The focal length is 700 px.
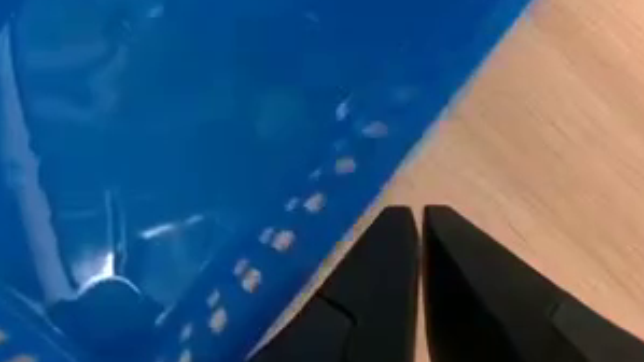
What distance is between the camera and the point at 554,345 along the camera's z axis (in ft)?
0.217

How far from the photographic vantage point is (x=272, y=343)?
67mm

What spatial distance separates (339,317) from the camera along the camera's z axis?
7.2 cm

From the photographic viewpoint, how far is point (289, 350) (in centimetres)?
6.6
